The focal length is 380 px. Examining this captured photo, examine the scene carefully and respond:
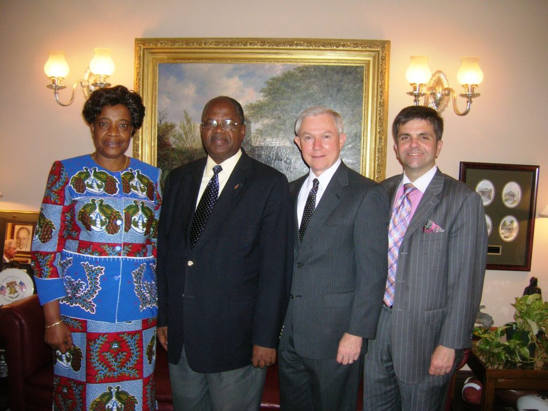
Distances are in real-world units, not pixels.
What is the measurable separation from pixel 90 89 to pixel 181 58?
28.1 inches

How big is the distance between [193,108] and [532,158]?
106 inches

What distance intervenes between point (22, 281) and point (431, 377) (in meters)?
2.75

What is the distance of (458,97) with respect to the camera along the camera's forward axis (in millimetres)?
3004

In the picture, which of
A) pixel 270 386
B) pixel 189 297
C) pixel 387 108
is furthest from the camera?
pixel 387 108

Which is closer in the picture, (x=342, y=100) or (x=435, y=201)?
(x=435, y=201)

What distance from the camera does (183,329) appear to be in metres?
1.62

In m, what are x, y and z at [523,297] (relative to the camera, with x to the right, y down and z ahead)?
(1.65, 0.61, 2.55)

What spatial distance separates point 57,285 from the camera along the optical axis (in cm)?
161

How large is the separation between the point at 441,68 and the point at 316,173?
6.06 feet

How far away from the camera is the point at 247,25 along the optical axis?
298 cm

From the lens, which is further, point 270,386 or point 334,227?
point 270,386

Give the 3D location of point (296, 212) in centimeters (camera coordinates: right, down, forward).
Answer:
(10, 3, 181)

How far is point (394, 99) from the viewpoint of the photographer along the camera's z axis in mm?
2986

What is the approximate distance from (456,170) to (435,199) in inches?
60.1

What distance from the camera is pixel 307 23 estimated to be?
296 cm

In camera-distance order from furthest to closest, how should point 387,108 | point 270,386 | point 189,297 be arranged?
point 387,108 > point 270,386 > point 189,297

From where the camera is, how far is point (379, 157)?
117 inches

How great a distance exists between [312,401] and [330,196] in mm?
961

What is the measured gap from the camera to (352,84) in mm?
2965

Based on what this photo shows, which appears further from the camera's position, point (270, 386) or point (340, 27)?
point (340, 27)

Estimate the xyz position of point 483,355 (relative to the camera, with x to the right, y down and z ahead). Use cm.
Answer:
(132, 95, 243)

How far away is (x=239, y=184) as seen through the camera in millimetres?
1648
